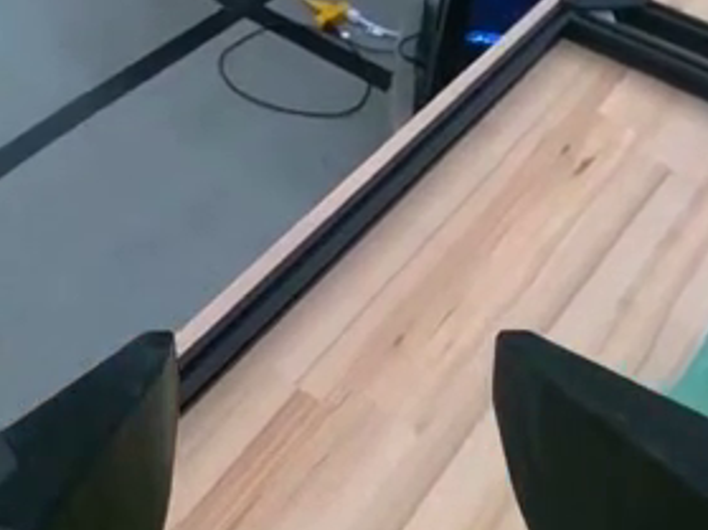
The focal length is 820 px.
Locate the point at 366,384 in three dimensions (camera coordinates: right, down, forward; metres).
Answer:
(0.006, 0.070, 0.492)

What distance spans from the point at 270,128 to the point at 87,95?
445mm

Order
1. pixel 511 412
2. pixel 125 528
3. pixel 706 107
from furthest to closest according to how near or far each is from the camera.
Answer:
pixel 706 107
pixel 511 412
pixel 125 528

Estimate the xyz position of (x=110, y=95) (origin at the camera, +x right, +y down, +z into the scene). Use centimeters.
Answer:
(-57.9, -40.3, 188.3)

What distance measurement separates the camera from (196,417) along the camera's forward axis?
466 millimetres

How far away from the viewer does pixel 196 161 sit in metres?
1.773

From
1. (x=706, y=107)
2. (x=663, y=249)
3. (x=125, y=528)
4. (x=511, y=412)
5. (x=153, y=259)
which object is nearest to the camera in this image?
(x=125, y=528)

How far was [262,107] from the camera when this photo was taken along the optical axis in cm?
191.0

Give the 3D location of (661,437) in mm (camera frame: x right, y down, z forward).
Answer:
(28, 16, 79)

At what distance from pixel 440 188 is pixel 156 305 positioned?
1024 millimetres

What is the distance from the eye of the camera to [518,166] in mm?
618

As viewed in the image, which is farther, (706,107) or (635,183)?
(706,107)

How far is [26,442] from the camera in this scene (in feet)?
0.233

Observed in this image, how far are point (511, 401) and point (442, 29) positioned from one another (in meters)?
1.425

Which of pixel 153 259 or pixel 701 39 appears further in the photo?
pixel 153 259

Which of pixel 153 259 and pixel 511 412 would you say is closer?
pixel 511 412

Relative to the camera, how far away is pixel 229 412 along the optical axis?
0.470 meters

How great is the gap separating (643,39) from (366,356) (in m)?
0.394

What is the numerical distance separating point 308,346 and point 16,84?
1642 millimetres

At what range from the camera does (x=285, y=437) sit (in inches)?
18.28

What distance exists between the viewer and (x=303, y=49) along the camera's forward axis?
6.783 feet

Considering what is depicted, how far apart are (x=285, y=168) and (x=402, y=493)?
54.88 inches

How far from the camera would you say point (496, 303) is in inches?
21.20
